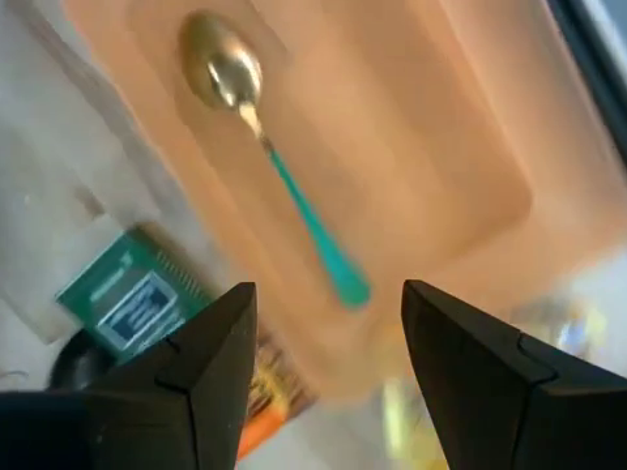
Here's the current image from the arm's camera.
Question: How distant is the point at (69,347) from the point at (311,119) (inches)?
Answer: Looks like 8.2 inches.

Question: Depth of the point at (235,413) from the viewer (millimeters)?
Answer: Looks like 82 millimeters.

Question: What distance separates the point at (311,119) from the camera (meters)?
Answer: The camera is 0.259 meters from the point at (311,119).

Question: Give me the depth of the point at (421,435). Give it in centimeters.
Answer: 26.1 centimeters, roughly.

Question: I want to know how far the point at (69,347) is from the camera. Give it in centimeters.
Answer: It's about 26.2 centimeters away.

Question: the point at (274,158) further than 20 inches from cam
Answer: no

